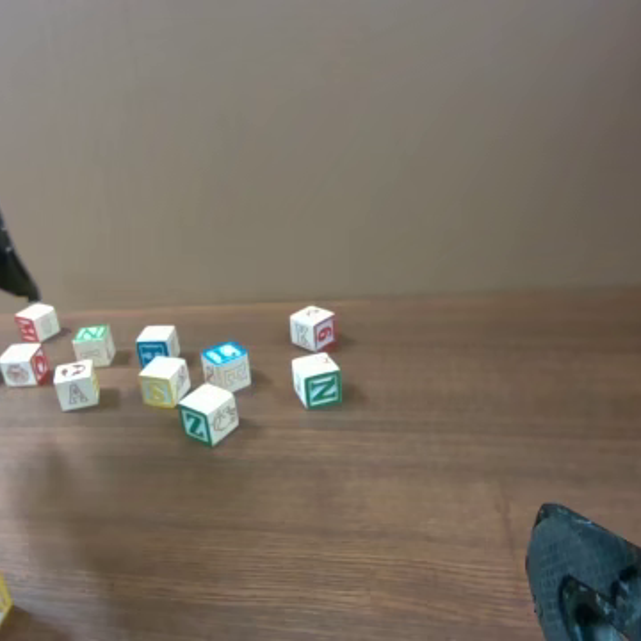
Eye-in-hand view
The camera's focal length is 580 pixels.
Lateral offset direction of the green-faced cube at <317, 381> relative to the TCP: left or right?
Right, I think.

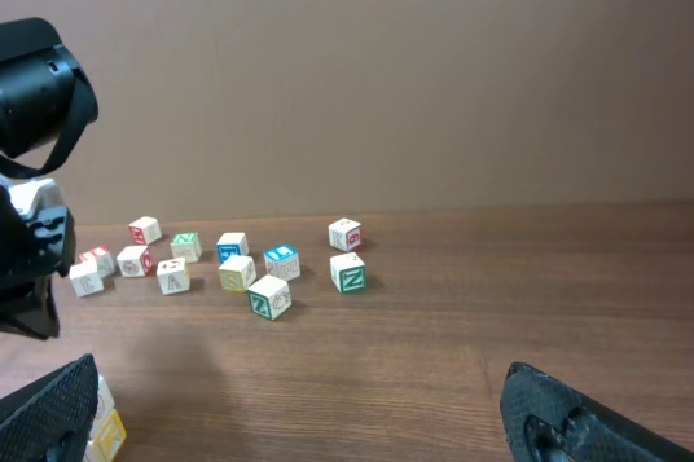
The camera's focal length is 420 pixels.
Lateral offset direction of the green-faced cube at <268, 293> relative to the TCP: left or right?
Left, I think.

